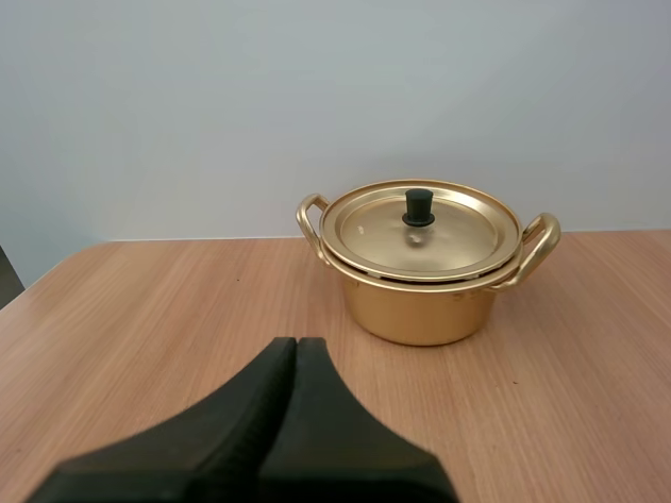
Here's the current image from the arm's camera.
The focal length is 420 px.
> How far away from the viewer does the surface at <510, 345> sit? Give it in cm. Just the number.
32
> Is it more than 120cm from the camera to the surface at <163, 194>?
No.
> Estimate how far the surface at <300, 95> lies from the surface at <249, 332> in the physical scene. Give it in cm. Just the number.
24
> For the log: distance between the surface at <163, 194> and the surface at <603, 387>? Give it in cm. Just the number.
47
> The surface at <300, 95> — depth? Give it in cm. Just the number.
43
